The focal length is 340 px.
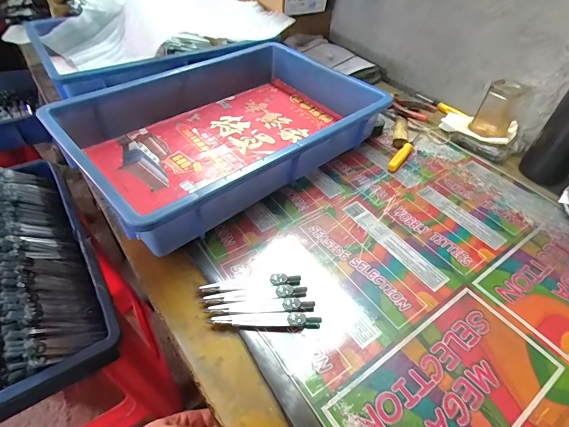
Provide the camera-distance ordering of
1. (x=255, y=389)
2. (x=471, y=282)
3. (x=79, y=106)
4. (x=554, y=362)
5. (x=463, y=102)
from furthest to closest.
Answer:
(x=463, y=102) > (x=79, y=106) > (x=471, y=282) > (x=554, y=362) > (x=255, y=389)

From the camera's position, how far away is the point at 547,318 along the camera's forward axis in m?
0.37

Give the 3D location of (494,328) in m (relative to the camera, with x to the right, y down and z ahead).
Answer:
(0.219, 0.120, 0.357)

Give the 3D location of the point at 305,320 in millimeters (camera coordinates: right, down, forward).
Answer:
(21, 107, 341)

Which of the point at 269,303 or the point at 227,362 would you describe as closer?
the point at 227,362

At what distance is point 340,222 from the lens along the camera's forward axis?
0.45m

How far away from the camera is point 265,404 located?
11.59 inches

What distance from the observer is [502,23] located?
540mm

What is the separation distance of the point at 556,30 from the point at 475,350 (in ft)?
1.57

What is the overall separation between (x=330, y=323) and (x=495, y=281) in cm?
20.9

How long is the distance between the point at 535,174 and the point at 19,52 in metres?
1.18

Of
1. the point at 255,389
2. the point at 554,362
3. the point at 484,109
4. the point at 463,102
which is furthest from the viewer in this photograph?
the point at 463,102

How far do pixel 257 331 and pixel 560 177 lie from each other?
512 millimetres

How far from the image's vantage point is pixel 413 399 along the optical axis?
30.5 centimetres

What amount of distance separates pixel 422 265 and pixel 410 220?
7.2 centimetres

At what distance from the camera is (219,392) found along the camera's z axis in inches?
11.80

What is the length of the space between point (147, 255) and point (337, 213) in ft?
0.80

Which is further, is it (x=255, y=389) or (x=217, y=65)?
(x=217, y=65)

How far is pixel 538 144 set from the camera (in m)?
0.52

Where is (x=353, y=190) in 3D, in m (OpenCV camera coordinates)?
(0.100, -0.033, 0.495)

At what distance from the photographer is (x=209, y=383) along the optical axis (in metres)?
0.30

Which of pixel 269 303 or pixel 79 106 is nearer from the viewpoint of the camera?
pixel 269 303

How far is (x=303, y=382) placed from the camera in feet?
1.01
